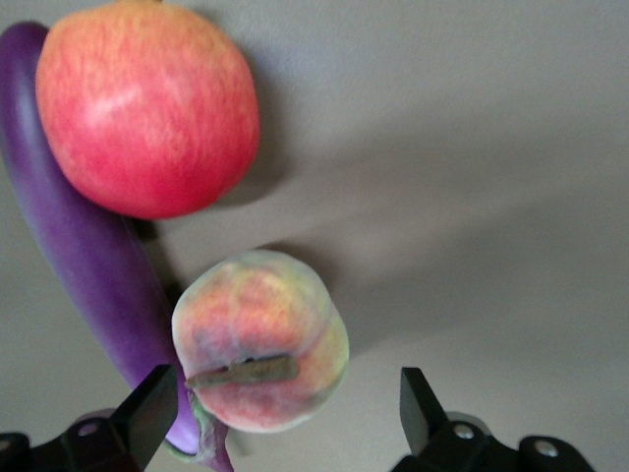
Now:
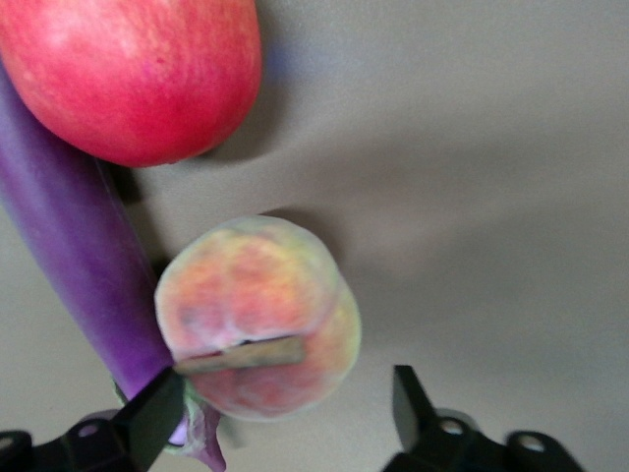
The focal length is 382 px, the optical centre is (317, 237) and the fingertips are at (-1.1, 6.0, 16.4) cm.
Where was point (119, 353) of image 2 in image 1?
[139, 374]
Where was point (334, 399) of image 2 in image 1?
[332, 410]
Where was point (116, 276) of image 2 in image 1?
[137, 308]
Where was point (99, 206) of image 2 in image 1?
[122, 248]
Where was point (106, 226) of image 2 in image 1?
[128, 266]
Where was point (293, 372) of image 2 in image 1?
[288, 388]
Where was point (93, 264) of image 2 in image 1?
[117, 298]
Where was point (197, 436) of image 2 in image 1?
[207, 446]
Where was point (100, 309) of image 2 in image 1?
[123, 336]
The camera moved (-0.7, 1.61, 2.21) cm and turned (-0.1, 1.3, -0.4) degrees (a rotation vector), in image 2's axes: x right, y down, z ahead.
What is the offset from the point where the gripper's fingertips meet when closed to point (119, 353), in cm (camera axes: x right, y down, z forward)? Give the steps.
In image 1: (139, 374)
Lens distortion: small
Corrected for the turn = (139, 374) rotated by (0.1, -1.3, 0.4) degrees = (127, 373)
Shift in y = 373 - 353 = 20 px
Pixels from centre = 373 - 237 = 136 px
Depth = (focal length * move down - pixels from centre * move ahead) / shift = (382 * 1.61 - 136 * 2.21) / 20 = (615.02 - 300.56) / 20 = 314.46 / 20 = 15.7 cm
Right of the camera = (x - centre x) * depth / focal length = (119 - 317) * 15.7 / 382 = -8.1 cm
Down from the camera = (y - centre y) * depth / focal length = (353 - 237) * 15.7 / 382 = 4.8 cm
From the fingertips = (right, down, depth) - fingertips = (-8.1, 4.8, 15.7) - (-1.1, 6.0, 16.4) = (-7.0, -1.2, -0.7) cm
Between the fingers? no
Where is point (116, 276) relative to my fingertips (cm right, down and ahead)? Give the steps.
In image 1: (137, 308)
Lens distortion: small
Corrected for the turn = (137, 308) rotated by (0.1, -1.3, 0.4) degrees = (126, 307)
Shift in y = 307 - 276 = 31 px
Pixels from centre = 307 - 237 = 70 px
Depth = (focal length * move down - pixels from centre * move ahead) / shift = (382 * 1.61 - 70 * 2.21) / 31 = (615.02 - 154.7) / 31 = 460.32 / 31 = 14.8 cm
Right of the camera = (x - centre x) * depth / focal length = (116 - 317) * 14.8 / 382 = -7.8 cm
Down from the camera = (y - centre y) * depth / focal length = (276 - 237) * 14.8 / 382 = 1.5 cm
From the fingertips = (right, down, depth) - fingertips = (-7.8, 1.5, 14.8) - (-1.1, 6.0, 16.4) = (-6.7, -4.5, -1.6) cm
Between the fingers? no
